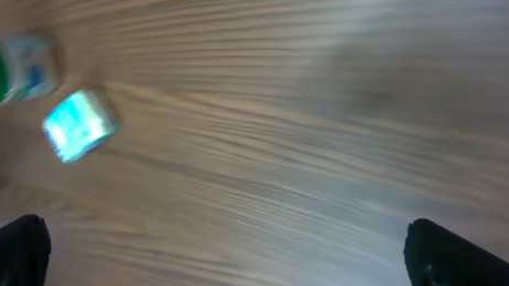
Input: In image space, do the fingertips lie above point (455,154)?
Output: no
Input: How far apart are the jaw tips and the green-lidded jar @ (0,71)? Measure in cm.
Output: 33.2
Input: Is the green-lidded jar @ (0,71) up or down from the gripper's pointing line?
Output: down
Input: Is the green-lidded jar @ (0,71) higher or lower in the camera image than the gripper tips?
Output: higher
